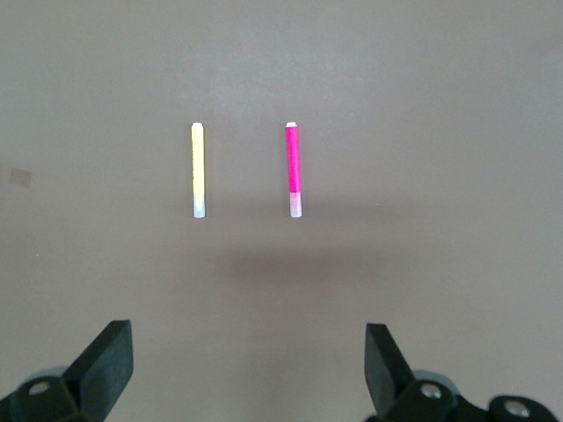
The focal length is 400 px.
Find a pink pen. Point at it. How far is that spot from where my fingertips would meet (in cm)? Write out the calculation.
Where the fingertips would meet: pixel (252, 331), depth ≈ 16.4 cm
Pink pen: pixel (290, 129), depth ≈ 55.1 cm
Forward = object depth − fingertip depth = 55.1 − 16.4 = 38.7 cm
Right of the fingertips ≈ 2.8 cm
Down from the fingertips ≈ -13.9 cm
Straight-line distance = √(forward² + right² + down²) = √(38.7² + 2.8² + (-13.9)²) = 41.2 cm
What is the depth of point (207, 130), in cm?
55.5
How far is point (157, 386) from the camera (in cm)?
60.8
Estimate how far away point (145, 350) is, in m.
0.600
